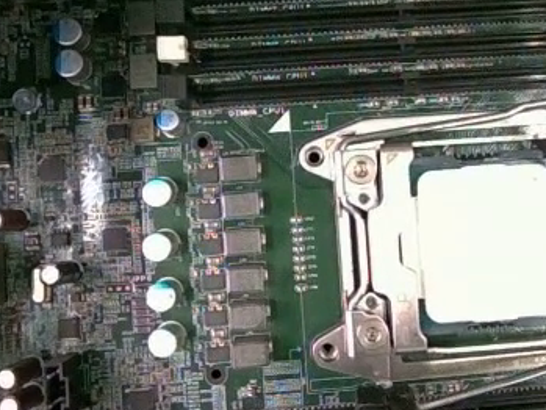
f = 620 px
If you stretched a string from point (86, 244) straight to the cpu cover near (374, 252), how long would it be? Answer in a sentence. -> Measured point to point, point (86, 244) and the cpu cover near (374, 252) are 82 millimetres apart.
depth from camera for the cpu cover near (374, 252)
Answer in a sentence. -> As far as I can tell, the cpu cover near (374, 252) is 174 millimetres from the camera.
How far off is the green motherboard near (251, 116) from whoever took this picture? Answer in a sentence. -> The z-distance from the camera to the green motherboard near (251, 116) is 181 millimetres.
From where this photo was taken, how far away is point (463, 130)? Tell me briefly. -> From the lens, point (463, 130) is about 175 millimetres away.
depth from camera for point (39, 151)
Tell me briefly. -> Point (39, 151) appears at a camera distance of 185 millimetres.
